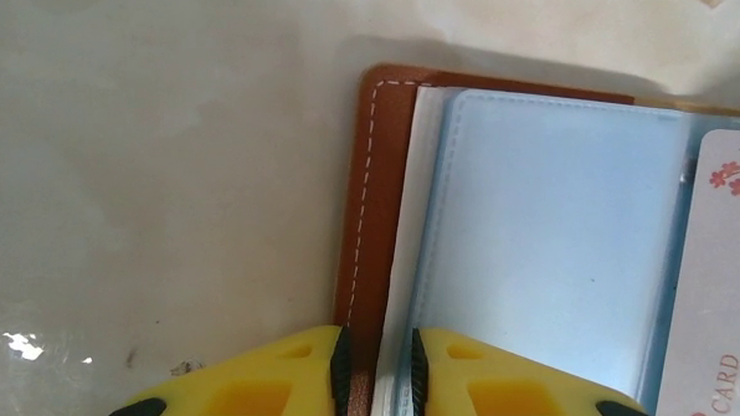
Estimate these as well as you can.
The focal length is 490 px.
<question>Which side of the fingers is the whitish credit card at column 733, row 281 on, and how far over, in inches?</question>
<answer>Just about 2.9 in right.</answer>
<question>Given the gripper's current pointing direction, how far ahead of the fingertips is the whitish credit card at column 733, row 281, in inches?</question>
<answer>Close to 0.4 in.</answer>
